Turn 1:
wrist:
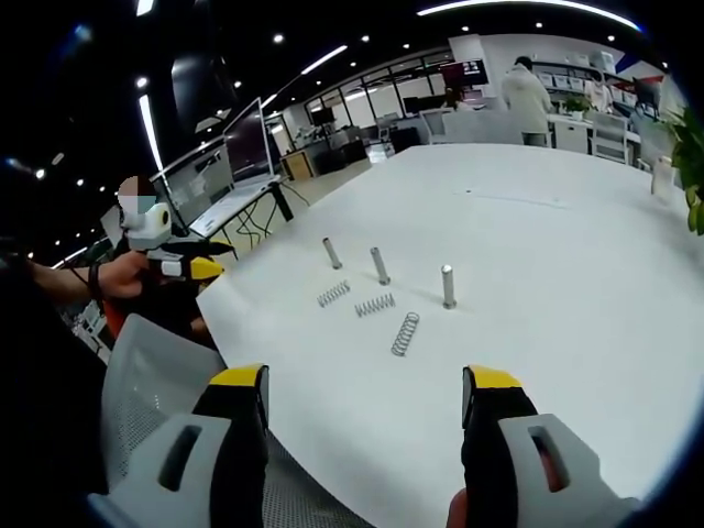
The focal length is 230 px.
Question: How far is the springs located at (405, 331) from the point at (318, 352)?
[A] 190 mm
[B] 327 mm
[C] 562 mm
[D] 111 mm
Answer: [D] 111 mm

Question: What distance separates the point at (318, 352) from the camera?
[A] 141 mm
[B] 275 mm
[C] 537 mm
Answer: [B] 275 mm

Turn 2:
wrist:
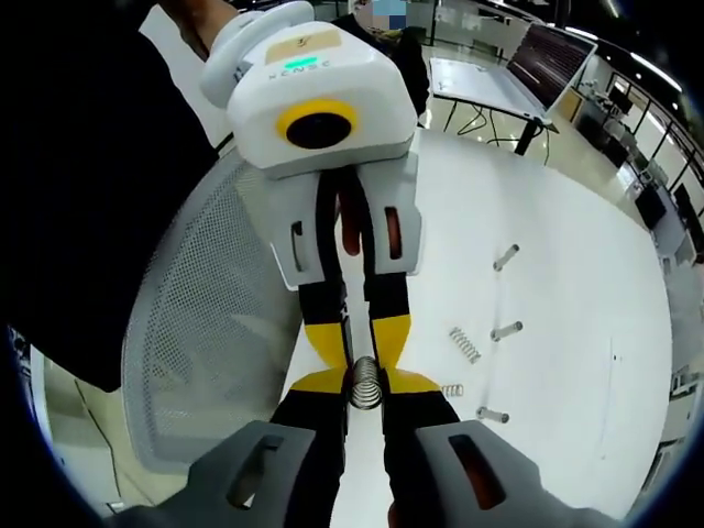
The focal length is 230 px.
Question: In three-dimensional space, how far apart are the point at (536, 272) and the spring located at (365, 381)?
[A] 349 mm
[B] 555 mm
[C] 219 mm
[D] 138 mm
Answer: [A] 349 mm

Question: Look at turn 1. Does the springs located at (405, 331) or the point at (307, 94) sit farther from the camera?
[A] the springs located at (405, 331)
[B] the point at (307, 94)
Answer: [B] the point at (307, 94)

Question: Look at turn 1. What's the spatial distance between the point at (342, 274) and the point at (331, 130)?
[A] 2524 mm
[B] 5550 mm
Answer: [B] 5550 mm

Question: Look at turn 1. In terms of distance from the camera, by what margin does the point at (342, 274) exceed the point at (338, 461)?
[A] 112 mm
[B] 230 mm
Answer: [B] 230 mm

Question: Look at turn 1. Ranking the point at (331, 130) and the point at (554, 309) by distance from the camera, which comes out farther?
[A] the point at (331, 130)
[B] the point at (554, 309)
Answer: [A] the point at (331, 130)

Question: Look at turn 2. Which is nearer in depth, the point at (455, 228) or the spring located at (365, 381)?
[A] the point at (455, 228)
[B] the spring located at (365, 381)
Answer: [B] the spring located at (365, 381)

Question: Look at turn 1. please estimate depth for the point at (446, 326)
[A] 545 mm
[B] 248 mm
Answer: [B] 248 mm

